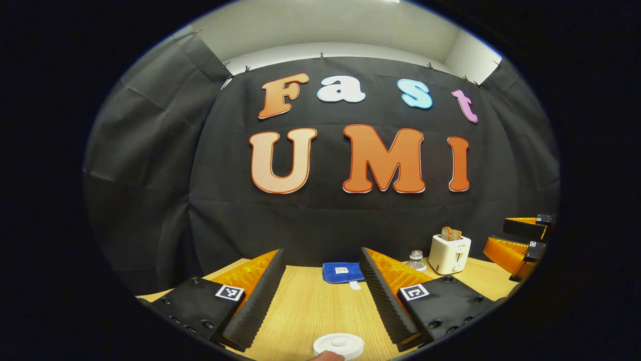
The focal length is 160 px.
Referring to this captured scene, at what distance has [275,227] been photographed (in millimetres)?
652

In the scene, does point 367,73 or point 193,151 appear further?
point 367,73

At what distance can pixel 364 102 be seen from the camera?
0.653 metres

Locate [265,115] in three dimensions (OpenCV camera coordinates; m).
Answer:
(-0.272, -0.379, 0.683)

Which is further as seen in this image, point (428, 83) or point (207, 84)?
point (428, 83)

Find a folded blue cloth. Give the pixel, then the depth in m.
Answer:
(343, 272), 0.549 m

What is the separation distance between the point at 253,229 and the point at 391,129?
804 mm

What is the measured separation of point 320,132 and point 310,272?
2.278ft

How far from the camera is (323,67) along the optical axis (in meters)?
0.695

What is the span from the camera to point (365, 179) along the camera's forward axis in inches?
24.39

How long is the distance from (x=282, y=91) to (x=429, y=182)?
86.0cm

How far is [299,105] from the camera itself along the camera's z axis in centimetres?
68.2

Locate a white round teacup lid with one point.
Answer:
[339, 344]

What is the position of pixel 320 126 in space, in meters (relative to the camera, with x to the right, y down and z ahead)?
(-0.006, -0.284, 0.664)

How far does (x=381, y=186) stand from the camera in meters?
0.604

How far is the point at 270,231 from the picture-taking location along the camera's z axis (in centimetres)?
65.2

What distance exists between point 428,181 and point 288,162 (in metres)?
0.604

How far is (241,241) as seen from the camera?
64.9cm

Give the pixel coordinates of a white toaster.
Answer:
(449,253)

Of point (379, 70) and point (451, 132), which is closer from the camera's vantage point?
point (451, 132)
